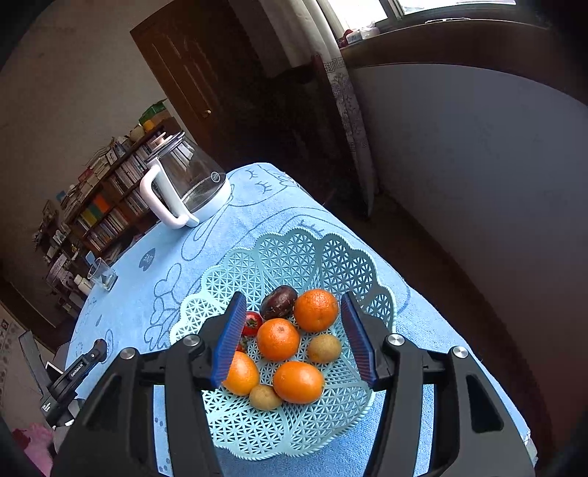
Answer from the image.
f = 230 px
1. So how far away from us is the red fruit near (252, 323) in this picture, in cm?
Maybe 21.0 centimetres.
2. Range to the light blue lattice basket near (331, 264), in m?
It's 0.215 metres away.
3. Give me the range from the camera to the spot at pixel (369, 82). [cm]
I'd estimate 68.9 centimetres.
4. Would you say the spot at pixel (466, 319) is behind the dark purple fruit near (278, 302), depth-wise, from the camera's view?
Yep.
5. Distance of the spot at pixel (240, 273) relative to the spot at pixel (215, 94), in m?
~1.785 metres
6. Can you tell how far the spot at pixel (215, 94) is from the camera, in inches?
Maybe 57.4 inches.
